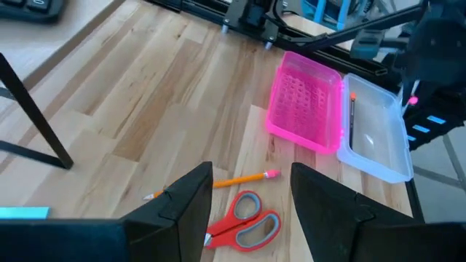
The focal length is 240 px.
Prompt: By how much should the gripper move forward to bring its tips level with the scissors at (244,225)?
Response: Estimated 6.0 inches.

Prompt: From the gripper's perspective, how far above or below its aim is the scissors at (244,225)?
Response: Estimate: 6.5 inches down.

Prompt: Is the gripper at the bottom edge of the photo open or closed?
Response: Open

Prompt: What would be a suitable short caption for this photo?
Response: Robot gripper above a cluttered wooden work surface

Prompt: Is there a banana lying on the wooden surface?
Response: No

